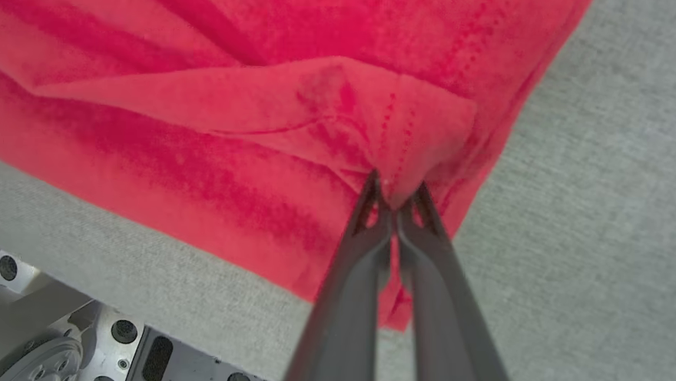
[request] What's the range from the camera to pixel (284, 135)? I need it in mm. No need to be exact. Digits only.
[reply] 111
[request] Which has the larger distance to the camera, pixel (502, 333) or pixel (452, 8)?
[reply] pixel (502, 333)
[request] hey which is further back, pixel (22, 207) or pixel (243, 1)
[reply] pixel (22, 207)
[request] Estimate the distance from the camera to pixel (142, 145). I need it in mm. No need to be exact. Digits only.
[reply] 128
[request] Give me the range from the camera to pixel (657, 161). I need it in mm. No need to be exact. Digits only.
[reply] 100
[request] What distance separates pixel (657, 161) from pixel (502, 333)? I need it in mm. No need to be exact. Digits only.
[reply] 75
